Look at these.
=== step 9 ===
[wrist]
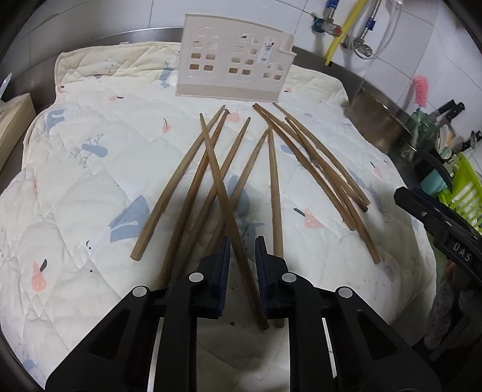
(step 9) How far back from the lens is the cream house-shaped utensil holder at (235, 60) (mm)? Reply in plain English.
The camera sees the cream house-shaped utensil holder at (235, 60) at a depth of 232 mm.

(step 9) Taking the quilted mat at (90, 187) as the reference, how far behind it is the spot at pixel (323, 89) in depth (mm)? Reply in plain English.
Along the depth axis, the spot at pixel (323, 89) lies beyond the quilted mat at (90, 187) by 283 mm.

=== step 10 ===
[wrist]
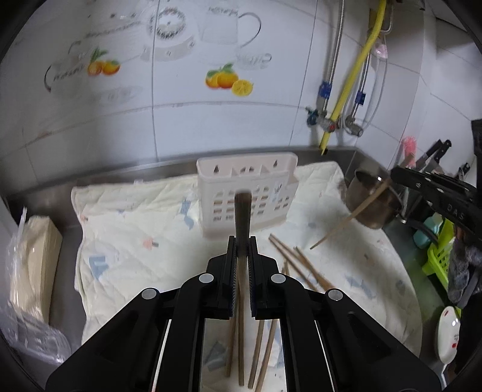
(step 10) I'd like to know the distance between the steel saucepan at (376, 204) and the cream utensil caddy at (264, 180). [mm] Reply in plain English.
A straight line from the steel saucepan at (376, 204) to the cream utensil caddy at (264, 180) would be 307 mm long.

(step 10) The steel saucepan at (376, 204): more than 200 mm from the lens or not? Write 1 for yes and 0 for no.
1

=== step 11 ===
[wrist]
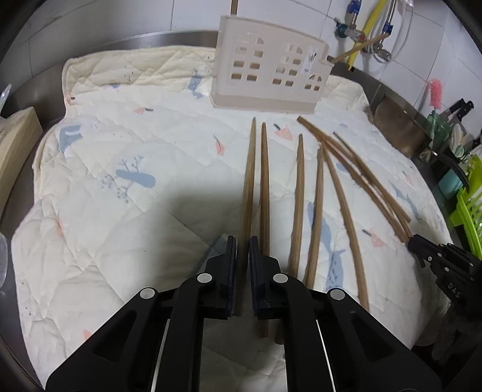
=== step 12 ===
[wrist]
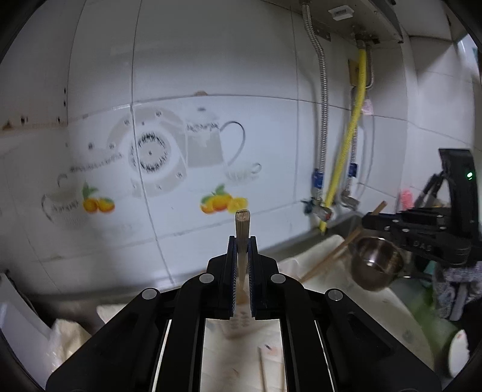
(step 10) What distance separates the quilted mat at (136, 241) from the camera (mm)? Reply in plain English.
The picture puts the quilted mat at (136, 241) at a depth of 313 mm.

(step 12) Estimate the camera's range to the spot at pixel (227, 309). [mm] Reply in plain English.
By my estimate, the spot at pixel (227, 309) is 62 mm from the camera.

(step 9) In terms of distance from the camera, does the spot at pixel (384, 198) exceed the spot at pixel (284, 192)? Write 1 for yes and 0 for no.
1

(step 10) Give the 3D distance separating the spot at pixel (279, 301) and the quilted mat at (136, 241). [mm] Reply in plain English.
The spot at pixel (279, 301) and the quilted mat at (136, 241) sit about 338 mm from each other.

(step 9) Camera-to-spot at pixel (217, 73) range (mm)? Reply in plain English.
The camera sees the spot at pixel (217, 73) at a depth of 244 mm.

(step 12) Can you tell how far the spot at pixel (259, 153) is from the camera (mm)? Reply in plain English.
The spot at pixel (259, 153) sits 366 mm from the camera.

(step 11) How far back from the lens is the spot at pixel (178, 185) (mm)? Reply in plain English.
The camera is separated from the spot at pixel (178, 185) by 159 mm.

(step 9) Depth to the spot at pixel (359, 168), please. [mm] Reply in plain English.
The scene depth at the spot at pixel (359, 168) is 260 mm.

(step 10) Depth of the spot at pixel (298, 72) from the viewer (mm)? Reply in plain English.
The estimated depth of the spot at pixel (298, 72) from the camera is 345 mm.

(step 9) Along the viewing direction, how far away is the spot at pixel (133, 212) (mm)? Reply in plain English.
From where the picture was taken, the spot at pixel (133, 212) is about 137 mm away.

